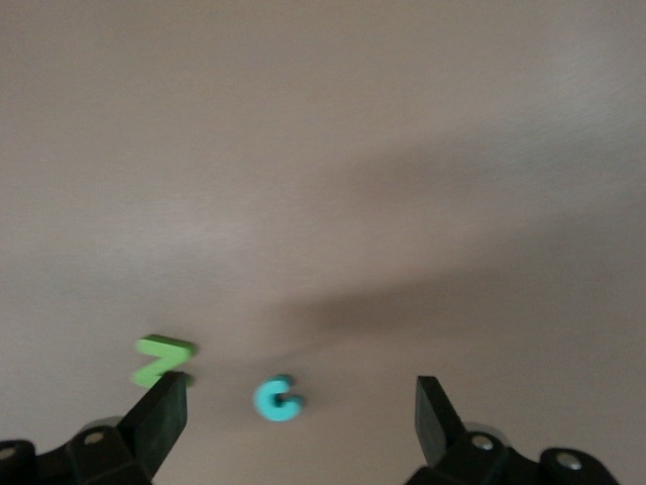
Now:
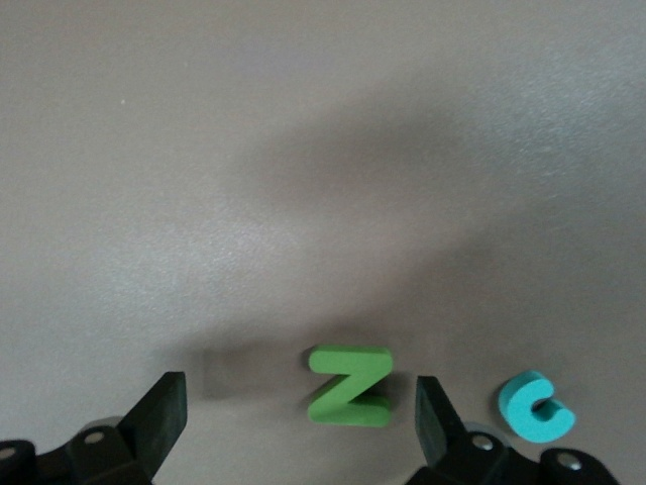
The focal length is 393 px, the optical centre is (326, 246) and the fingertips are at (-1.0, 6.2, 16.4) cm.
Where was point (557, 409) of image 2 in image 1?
[286, 401]
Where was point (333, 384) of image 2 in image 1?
[151, 362]
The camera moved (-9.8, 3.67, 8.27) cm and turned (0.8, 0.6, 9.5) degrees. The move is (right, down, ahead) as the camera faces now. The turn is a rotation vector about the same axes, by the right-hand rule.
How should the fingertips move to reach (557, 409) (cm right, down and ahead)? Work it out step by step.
Same point in image 1: (286, 401)
Lens distortion: small
Corrected for the turn = (286, 401) rotated by (-0.8, -0.6, -9.5) degrees = (308, 412)
Disparity in x = 308 - 557 = -249 px
Pixels from centre = 308 - 326 = -18 px
Depth = (focal length × move right - pixels from centre × move ahead) / disparity = (393 × (-9.8) - (-18) × 8.27) / (-249) = (-3851.4 - (-148.86)) / (-249) = -3702.54 / (-249) = 14.9 cm
Right of the camera ≈ 8.9 cm
Down from the camera ≈ 6.3 cm
Offset = (right, down, depth) - fingertips = (8.9, 6.3, 14.9) - (-1.0, 6.2, 16.4) = (9.9, 0.1, -1.5) cm
Between the fingers? no
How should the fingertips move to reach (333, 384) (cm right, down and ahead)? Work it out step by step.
Same point in image 1: (151, 362)
Lens distortion: small
Corrected for the turn = (151, 362) rotated by (-0.8, -0.6, -9.5) degrees = (167, 396)
Disparity in x = 167 - 333 = -166 px
Pixels from centre = 167 - 326 = -159 px
Depth = (focal length × move right - pixels from centre × move ahead) / disparity = (393 × (-9.8) - (-159) × 8.27) / (-166) = (-3851.4 - (-1314.93)) / (-166) = -2536.47 / (-166) = 15.3 cm
Right of the camera = (x - centre x) × depth / focal length = (333 - 326) × 15.3 / 393 = 0.3 cm
Down from the camera = (y - centre y) × depth / focal length = (384 - 246) × 15.3 / 393 = 5.4 cm
Offset = (right, down, depth) - fingertips = (0.3, 5.4, 15.3) - (-1.0, 6.2, 16.4) = (1.3, -0.8, -1.1) cm
Between the fingers? yes
